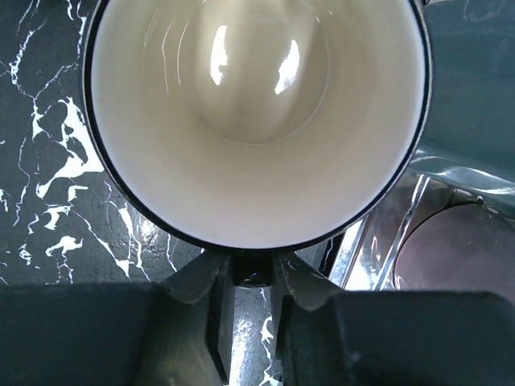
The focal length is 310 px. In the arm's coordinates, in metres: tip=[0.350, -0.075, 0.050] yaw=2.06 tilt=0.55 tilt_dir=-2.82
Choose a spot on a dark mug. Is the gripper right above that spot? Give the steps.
Dark mug: pixel (257, 121)
Where the gripper would land: (254, 236)
Error right in the picture ≈ 0.003 m
Error up in the picture ≈ 0.052 m
Picture right, in the arm's axes = (cos(yaw), sin(yaw)) = (cos(2.06), sin(2.06)) = (-0.470, 0.883)
Picture up, in the arm's axes = (-sin(yaw), cos(yaw)) = (-0.883, -0.470)
Move = error right × picture right + error up × picture up = 0.003 × (-0.470, 0.883) + 0.052 × (-0.883, -0.470) = (-0.047, -0.022) m
Goal = tip + move = (0.350, -0.075) + (-0.047, -0.022) = (0.303, -0.097) m
Length of the move = √((-0.047)² + (-0.022)²) = 0.052 m
Lined up (within 0.02 m)? 0.052 ≥ 0.02, so no
